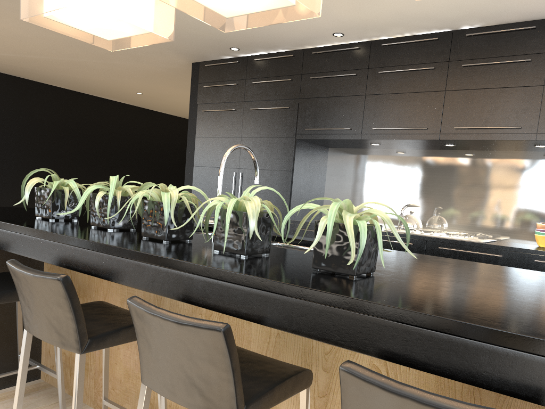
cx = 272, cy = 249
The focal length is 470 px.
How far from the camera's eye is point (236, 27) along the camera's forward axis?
2258 mm

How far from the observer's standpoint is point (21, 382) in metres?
1.83

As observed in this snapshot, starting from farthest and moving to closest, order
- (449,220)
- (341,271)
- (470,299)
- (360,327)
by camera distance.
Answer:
1. (449,220)
2. (341,271)
3. (470,299)
4. (360,327)

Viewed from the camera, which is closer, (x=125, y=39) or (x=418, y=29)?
(x=125, y=39)

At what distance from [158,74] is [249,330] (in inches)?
210

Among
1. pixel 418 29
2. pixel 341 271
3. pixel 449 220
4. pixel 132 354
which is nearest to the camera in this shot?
pixel 341 271

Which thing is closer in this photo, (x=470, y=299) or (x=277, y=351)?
(x=470, y=299)

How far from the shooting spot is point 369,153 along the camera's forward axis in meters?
5.03

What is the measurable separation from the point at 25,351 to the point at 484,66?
372 centimetres

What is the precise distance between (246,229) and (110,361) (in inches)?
57.2

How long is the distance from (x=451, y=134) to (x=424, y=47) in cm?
79

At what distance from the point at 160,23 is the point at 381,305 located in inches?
82.0

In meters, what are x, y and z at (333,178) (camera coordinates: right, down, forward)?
(0.69, -0.80, 5.29)

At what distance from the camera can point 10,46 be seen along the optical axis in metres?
5.53

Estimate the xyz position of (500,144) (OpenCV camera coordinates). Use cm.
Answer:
(189, -87, 390)

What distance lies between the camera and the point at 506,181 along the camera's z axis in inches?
168

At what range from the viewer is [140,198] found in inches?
67.7

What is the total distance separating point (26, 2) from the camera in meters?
2.33

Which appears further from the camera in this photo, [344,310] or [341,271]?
[341,271]

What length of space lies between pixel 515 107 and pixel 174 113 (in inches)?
288

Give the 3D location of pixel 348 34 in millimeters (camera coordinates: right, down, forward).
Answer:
(678, -1905, 4173)

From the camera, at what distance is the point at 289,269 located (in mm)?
1366

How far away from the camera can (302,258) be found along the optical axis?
5.38 ft
